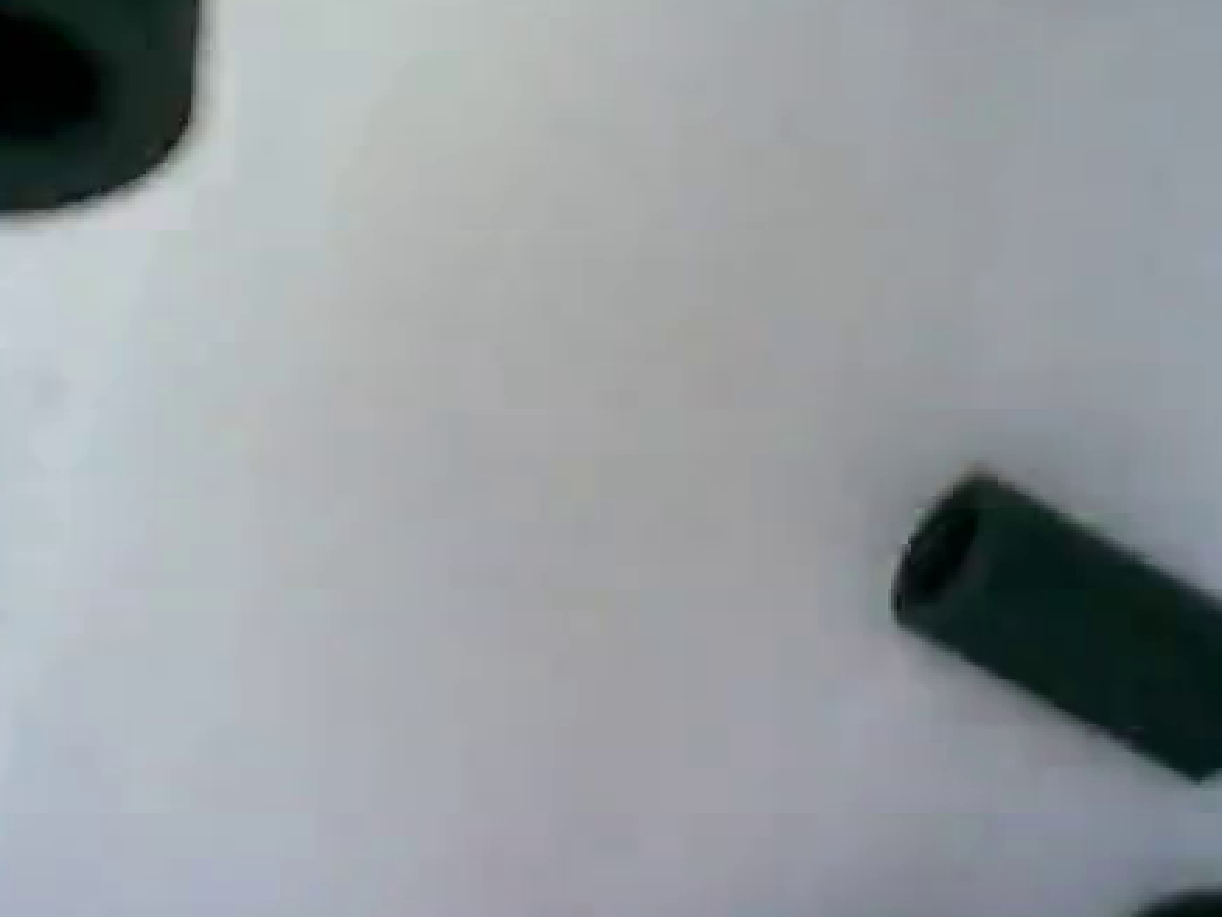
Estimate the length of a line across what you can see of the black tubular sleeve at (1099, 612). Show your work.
Actual size ≈ 3.3 cm
Opposite edges: (1051, 702), (1129, 556)
Apparent size = sqrt((1129 - 1051)^2 + (702 - 556)^2) = 166 px
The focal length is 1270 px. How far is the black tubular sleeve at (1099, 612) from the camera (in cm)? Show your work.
Depth = focal length * actual size / apparent size = 1270 * 3.3 / 166 = 25.2 cm
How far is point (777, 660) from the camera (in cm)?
27.0
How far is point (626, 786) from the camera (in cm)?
26.2
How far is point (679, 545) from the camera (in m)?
0.275
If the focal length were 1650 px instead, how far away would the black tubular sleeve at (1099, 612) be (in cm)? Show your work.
Depth = focal length * actual size / apparent size = 1650 * 3.3 / 166 = 32.8 cm
